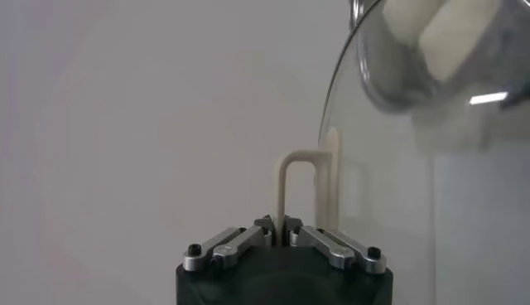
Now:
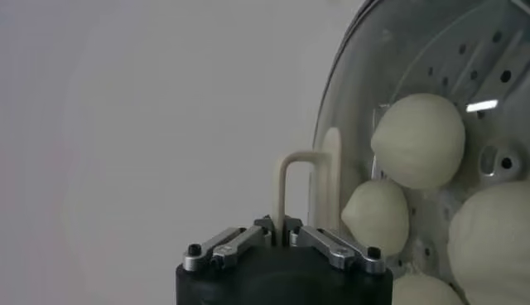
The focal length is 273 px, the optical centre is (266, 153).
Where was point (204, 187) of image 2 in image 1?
[243, 74]
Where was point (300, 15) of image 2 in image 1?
out of view
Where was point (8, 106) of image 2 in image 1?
[62, 16]
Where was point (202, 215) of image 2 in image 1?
[243, 100]
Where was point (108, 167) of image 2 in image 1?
[153, 64]
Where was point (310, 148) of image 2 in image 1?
[340, 27]
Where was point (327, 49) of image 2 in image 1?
out of view
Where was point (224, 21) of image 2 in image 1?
out of view
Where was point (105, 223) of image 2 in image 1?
[156, 115]
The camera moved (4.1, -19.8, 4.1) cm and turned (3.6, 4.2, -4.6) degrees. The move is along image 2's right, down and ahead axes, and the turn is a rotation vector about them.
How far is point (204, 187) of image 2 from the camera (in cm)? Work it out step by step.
Match in image 1: (243, 74)
Lens distortion: small
Without the rotation = (243, 74) rotated by (-3.6, -4.2, 4.6) degrees = (229, 89)
Parallax in y = 89 - 187 = -98 px
Pixels from centre = 89 - 153 = -64 px
Depth = (focal length * move down - pixels from centre * move ahead) / parallax = (273 * (-19.8) - (-64) * 4.1) / (-98) = (-5405.4 - (-262.4)) / (-98) = -5143 / (-98) = 52.5 cm
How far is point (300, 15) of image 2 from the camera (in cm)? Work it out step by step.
Match in image 1: out of view, so can't triangulate
Estimated depth ~ 52.9 cm
